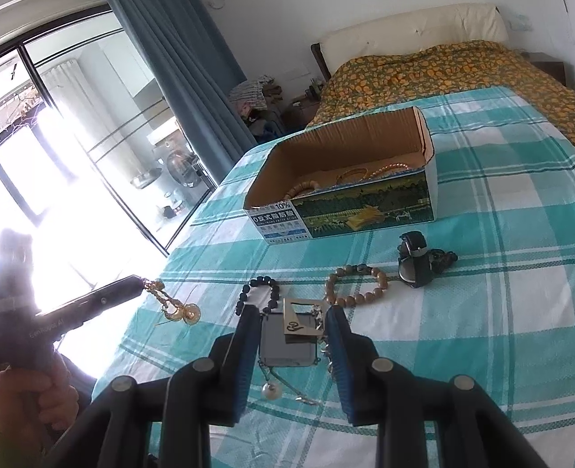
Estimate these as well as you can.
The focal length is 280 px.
Hey, which is nearer the camera, pixel (x=408, y=133) or pixel (x=326, y=90)?
pixel (x=408, y=133)
Pixel (x=368, y=14) is how far from the camera? [m] A rough figure will do.
1.7 metres
Where along the depth axis is pixel (x=259, y=30), counting from the camera? [m] A rough figure will do.
2.1 metres
